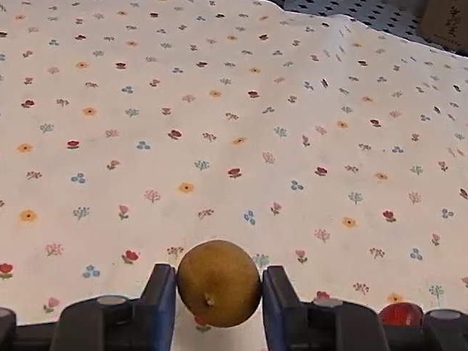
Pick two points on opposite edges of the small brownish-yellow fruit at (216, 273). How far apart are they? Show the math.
Actual size ≈ 2.7 cm
Edge pixels: (211, 240), (226, 328)
Size in pixels = √((226 − 211)² + (328 − 240)²) = 89 px
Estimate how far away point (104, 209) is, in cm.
24.5
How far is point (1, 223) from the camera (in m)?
0.23
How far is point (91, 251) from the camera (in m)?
0.22
